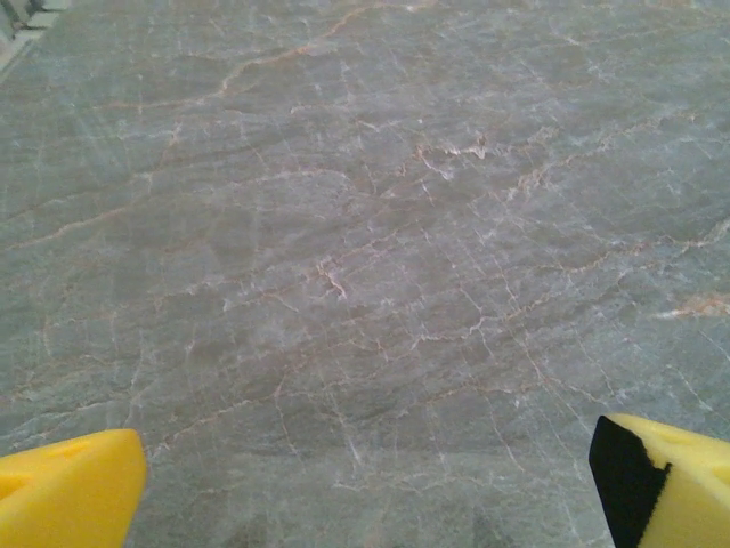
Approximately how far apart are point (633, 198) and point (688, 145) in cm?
5.7

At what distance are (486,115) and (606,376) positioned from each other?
15.8cm

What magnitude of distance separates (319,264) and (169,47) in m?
0.222

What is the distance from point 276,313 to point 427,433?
0.247 feet

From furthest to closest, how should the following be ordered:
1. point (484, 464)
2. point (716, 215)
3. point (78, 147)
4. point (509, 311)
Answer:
point (78, 147)
point (716, 215)
point (509, 311)
point (484, 464)

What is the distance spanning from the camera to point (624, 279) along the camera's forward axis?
0.620ft

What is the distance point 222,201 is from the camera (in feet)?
0.727

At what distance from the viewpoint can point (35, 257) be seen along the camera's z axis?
20.4cm

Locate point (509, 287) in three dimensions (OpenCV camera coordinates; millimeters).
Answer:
(63, 5, 188)

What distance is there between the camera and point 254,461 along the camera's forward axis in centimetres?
15.1

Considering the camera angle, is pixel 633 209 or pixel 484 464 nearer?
pixel 484 464

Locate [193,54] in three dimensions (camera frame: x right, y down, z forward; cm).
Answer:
(-11.3, -15.0, 30.2)

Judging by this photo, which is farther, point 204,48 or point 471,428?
point 204,48

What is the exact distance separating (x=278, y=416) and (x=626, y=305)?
145 mm

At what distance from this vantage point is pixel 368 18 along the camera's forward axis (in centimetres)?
32.5

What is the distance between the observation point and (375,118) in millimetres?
256

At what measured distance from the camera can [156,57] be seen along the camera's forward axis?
302 millimetres

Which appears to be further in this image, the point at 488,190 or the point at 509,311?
the point at 488,190

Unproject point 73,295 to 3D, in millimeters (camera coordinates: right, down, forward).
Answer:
(-123, 9, 191)

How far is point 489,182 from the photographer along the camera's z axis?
0.736 ft

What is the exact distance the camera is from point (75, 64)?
29.9cm

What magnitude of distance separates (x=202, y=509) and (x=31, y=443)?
0.068 meters

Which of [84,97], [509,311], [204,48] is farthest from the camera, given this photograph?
[204,48]
